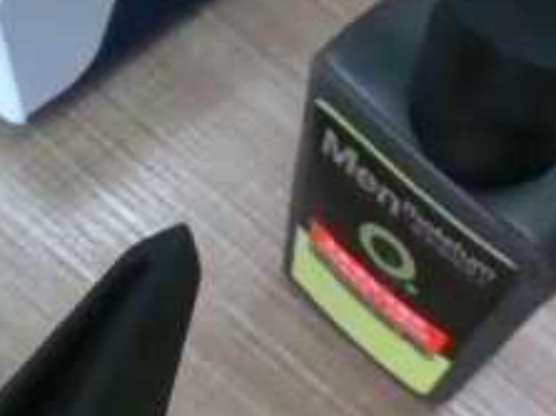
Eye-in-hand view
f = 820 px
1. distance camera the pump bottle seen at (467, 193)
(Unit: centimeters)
15.0
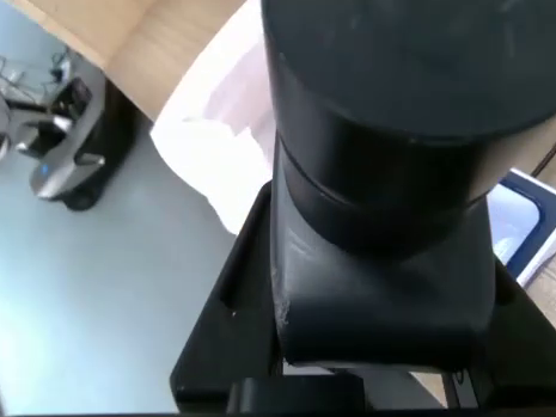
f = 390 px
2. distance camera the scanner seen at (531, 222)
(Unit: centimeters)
25.4
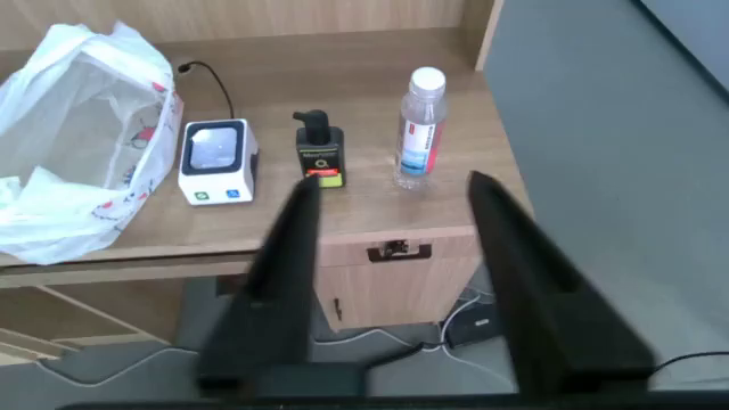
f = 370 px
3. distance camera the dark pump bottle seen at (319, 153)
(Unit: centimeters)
50.6
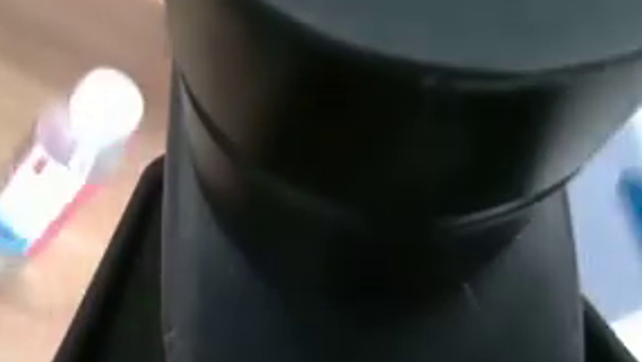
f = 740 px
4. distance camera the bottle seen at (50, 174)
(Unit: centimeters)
42.3
